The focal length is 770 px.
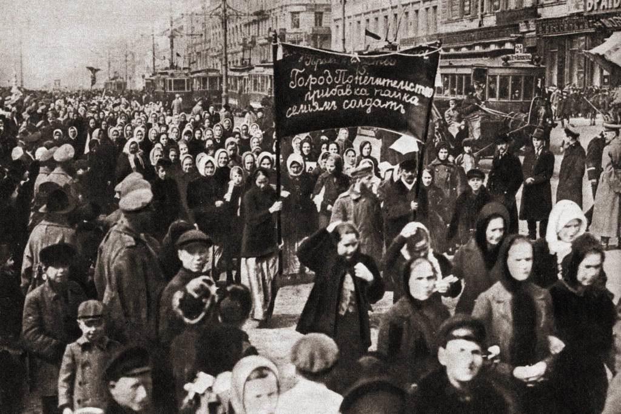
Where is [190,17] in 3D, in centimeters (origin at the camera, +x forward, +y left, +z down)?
(657, 103, -163)

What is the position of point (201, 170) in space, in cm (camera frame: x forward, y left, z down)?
(662, 95, -32)

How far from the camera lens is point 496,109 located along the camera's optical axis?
7.80 m

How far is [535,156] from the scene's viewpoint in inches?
273

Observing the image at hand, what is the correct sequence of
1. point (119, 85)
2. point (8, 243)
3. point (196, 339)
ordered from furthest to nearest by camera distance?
point (119, 85)
point (8, 243)
point (196, 339)

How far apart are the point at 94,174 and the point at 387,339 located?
304 centimetres

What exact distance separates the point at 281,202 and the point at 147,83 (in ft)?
7.56

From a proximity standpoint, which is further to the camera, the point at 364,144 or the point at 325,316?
the point at 364,144

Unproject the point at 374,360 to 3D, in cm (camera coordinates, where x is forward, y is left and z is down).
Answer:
(511, -43, 103)

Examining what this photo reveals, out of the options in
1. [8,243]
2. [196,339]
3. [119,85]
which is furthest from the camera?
[119,85]

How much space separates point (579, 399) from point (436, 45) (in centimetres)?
303

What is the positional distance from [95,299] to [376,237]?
2.30 metres

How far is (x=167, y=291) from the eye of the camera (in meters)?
4.96

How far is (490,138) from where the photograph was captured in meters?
7.00

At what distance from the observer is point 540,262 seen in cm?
582

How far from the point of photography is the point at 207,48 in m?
7.16

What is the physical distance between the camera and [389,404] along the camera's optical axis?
4.91 meters

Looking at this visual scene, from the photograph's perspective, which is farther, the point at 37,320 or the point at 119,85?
the point at 119,85

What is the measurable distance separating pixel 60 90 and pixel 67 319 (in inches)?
109

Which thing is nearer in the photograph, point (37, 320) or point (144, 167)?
point (37, 320)

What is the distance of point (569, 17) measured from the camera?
6.65 metres

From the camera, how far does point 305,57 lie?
19.1 ft

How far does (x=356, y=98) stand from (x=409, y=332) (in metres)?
1.97
